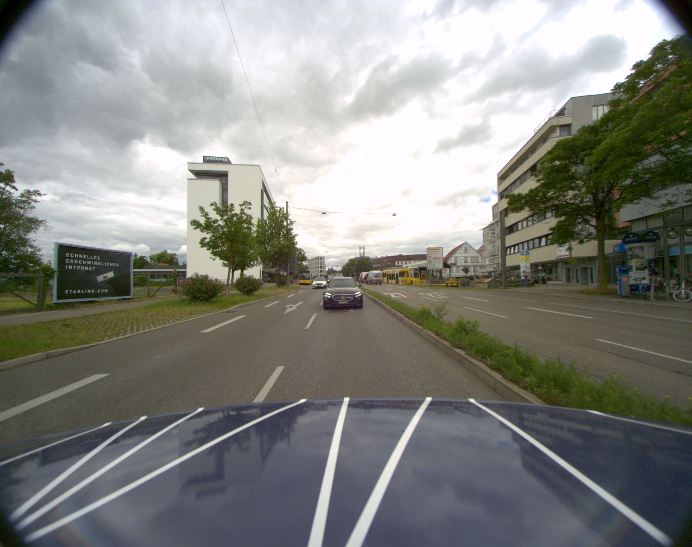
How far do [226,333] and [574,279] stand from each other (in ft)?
140

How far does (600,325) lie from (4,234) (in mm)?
51383

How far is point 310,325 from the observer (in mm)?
8357

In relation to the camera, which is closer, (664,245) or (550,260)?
(664,245)

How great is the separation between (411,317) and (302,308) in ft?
22.3

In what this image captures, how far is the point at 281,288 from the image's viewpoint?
28.7 metres

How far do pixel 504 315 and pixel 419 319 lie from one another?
4.75 m

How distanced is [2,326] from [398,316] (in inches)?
543

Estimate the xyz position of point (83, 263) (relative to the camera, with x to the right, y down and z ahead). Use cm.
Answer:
(-1351, -64, 1246)

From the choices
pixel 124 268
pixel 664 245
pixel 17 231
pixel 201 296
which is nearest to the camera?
pixel 201 296

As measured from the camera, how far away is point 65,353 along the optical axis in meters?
5.60

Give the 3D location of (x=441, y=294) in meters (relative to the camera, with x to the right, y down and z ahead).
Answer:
(7.80, 1.52, 20.08)

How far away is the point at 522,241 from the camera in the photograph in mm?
41670

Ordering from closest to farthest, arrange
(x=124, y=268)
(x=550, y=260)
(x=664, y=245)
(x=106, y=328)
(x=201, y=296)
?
(x=106, y=328) → (x=201, y=296) → (x=124, y=268) → (x=664, y=245) → (x=550, y=260)

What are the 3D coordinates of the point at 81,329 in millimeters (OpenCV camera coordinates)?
(-8441, 1689, 7720)

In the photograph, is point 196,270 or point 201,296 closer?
point 201,296

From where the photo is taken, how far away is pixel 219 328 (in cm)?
818

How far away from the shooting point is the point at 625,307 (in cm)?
1192

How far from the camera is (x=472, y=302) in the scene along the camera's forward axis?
14.5 meters

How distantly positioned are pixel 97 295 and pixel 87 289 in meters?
0.59

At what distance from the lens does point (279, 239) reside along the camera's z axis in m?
27.1

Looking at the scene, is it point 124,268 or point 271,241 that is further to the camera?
point 271,241

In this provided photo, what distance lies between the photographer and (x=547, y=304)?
14056 millimetres
